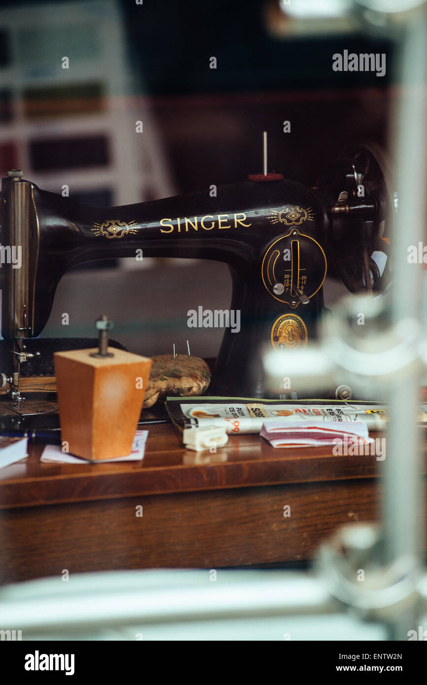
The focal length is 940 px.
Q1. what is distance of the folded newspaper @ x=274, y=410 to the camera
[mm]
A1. 819 mm

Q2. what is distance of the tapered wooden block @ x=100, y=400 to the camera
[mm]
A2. 701 mm

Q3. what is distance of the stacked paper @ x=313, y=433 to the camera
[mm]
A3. 766 mm

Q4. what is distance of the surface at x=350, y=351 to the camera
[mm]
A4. 397 mm

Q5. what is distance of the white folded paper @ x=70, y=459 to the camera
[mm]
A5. 727 mm

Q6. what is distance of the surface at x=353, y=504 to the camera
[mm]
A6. 754 mm

